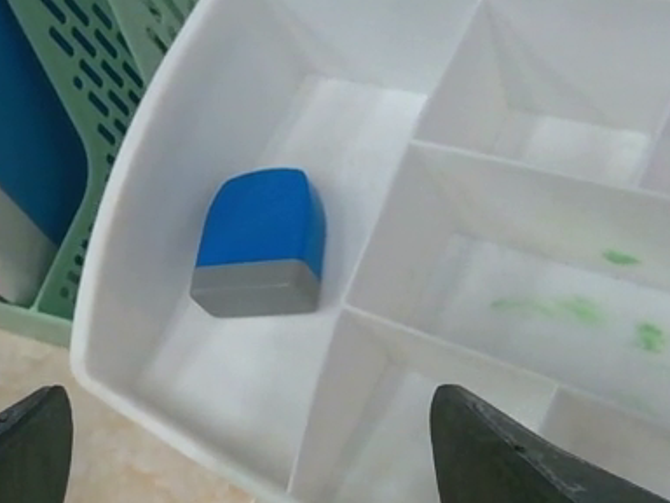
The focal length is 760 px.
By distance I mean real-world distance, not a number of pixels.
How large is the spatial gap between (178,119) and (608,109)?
0.471 ft

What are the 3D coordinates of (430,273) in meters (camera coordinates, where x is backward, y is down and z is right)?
(-0.250, 0.007, 0.030)

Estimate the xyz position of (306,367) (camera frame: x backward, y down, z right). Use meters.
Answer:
(-0.260, 0.040, -0.010)

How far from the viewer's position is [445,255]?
0.835 ft

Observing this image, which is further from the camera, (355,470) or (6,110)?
(6,110)

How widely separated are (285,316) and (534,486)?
18.2cm

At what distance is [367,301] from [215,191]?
0.094 metres

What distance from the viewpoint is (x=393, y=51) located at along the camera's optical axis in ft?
0.919

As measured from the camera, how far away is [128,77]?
1.740 feet

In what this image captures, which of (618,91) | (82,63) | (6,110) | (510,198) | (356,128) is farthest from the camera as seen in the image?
(82,63)

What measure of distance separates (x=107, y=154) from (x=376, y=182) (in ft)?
0.986

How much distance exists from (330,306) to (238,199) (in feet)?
0.173

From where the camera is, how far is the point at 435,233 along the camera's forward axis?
0.246 meters

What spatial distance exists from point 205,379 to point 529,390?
12.4 centimetres

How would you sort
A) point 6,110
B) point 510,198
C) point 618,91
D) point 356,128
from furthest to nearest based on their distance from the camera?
1. point 6,110
2. point 356,128
3. point 618,91
4. point 510,198

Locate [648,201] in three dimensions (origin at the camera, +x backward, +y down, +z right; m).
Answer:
(-0.194, -0.012, 0.077)

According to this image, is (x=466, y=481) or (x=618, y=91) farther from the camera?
(x=618, y=91)

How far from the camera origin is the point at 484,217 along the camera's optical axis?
0.788ft

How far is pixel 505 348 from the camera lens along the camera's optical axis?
23.9 centimetres

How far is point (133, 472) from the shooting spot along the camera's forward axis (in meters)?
0.500

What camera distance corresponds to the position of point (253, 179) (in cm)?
28.2

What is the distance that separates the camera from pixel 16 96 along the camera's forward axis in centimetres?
44.4

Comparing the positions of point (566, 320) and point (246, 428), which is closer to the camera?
point (566, 320)
